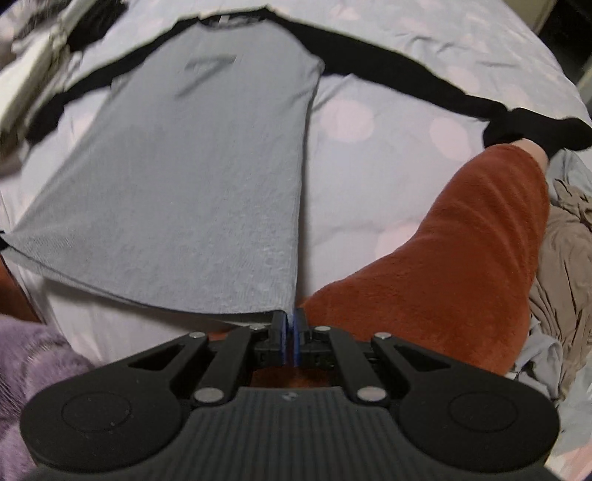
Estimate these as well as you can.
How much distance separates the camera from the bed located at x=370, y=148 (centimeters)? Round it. About 33cm.
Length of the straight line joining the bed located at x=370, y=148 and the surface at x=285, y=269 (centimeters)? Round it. About 19cm.
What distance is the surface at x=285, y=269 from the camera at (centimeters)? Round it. About 29cm.
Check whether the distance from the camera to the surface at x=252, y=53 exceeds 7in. Yep.
